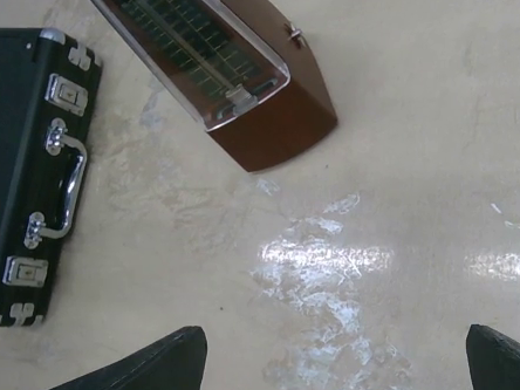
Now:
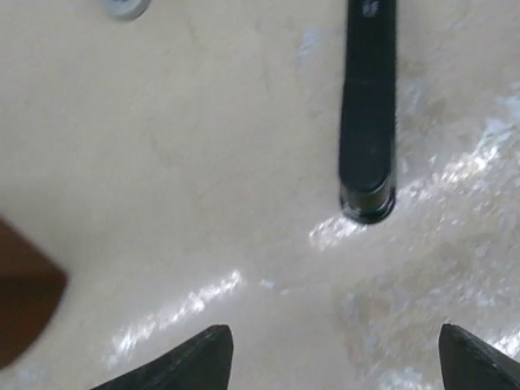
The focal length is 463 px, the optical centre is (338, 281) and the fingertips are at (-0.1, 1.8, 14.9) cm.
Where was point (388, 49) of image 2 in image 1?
out of view
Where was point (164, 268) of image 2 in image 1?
[415, 155]
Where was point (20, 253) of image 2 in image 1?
[319, 88]
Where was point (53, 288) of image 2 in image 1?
[324, 127]
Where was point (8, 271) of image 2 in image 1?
[311, 92]
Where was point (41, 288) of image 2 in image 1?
[319, 120]
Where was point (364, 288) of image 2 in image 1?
out of view
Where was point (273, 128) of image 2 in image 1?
out of view
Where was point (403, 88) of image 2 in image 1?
out of view
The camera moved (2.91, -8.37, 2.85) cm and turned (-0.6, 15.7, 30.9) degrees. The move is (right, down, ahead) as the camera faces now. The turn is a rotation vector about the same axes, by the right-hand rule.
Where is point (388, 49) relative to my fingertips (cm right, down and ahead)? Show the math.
Match in image 1: out of view, so can't triangulate
Depth by eye ≈ 25.1 cm
Right of the camera = (x - centre x) × depth / focal length = (388 - 338) × 25.1 / 463 = 2.7 cm
Down from the camera = (y - centre y) × depth / focal length = (49 - 281) × 25.1 / 463 = -12.6 cm
Offset = (right, down, depth) - fingertips = (2.7, -12.6, 25.1) - (-0.1, 1.8, 14.9) = (2.8, -14.4, 10.2) cm
Would the fingertips close on that exact spot? no
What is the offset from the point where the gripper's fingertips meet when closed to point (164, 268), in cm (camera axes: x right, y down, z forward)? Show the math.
Match in image 1: (415, 155)
Lens distortion: small
Corrected for the turn = (415, 155) rotated by (0.6, -15.7, -30.9) degrees = (215, 160)
Parallax in y = 160 - 268 = -108 px
Pixels from centre = 160 - 281 = -121 px
Depth = (focal length × move down - pixels from centre × move ahead) / parallax = (463 × (-8.37) - (-121) × 2.85) / (-108) = (-3875.31 - (-344.85)) / (-108) = -3530.46 / (-108) = 32.7 cm
Right of the camera = (x - centre x) × depth / focal length = (164 - 338) × 32.7 / 463 = -12.3 cm
Down from the camera = (y - centre y) × depth / focal length = (268 - 281) × 32.7 / 463 = -0.9 cm
Offset = (right, down, depth) - fingertips = (-12.3, -0.9, 32.7) - (-0.1, 1.8, 14.9) = (-12.2, -2.7, 17.8) cm
Would the fingertips close on that exact spot? no
